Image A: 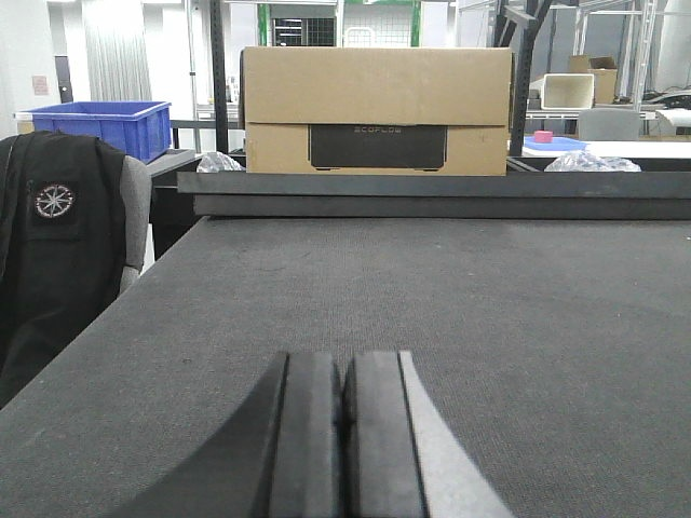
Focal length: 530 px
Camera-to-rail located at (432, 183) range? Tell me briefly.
Close to 912 mm.
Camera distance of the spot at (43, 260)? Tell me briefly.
Roughly 975 mm from the viewpoint.
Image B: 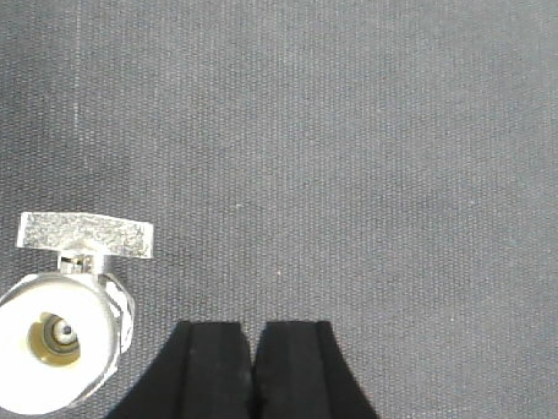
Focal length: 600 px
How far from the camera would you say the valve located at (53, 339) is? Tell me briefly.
Close to 196 mm.
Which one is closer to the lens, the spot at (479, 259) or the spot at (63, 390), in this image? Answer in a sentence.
The spot at (63, 390) is nearer the lens.
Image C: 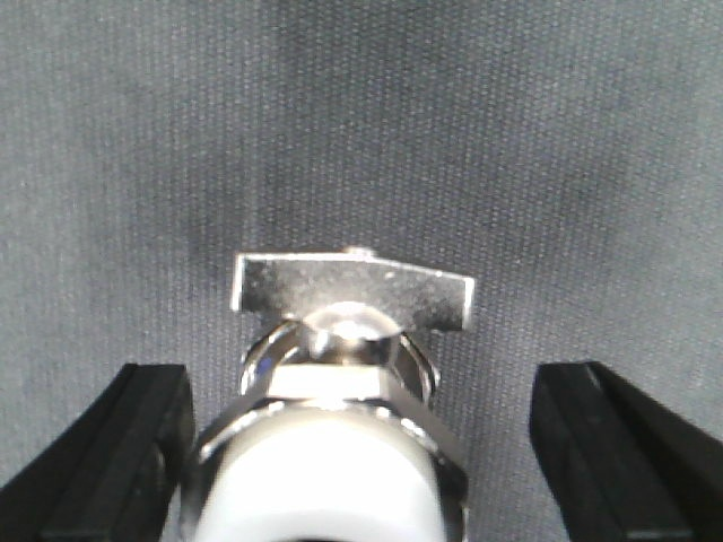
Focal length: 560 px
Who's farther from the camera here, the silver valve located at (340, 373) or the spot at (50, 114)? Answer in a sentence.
The spot at (50, 114) sits farther back.
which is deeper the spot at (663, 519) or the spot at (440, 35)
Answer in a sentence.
It's the spot at (440, 35).
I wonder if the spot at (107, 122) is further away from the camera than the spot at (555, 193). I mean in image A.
Yes.
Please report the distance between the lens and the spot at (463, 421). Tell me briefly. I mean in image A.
Roughly 389 mm.
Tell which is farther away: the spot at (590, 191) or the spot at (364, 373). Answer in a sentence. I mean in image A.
I think the spot at (590, 191).
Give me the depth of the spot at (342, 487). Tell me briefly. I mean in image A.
Roughly 75 mm from the viewpoint.
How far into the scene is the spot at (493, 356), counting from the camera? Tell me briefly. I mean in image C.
Estimated at 161 mm.
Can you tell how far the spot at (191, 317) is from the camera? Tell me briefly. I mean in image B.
Maybe 268 mm.
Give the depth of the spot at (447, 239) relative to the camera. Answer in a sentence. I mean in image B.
That's 290 mm.
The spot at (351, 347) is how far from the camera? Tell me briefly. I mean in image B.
279 mm from the camera.
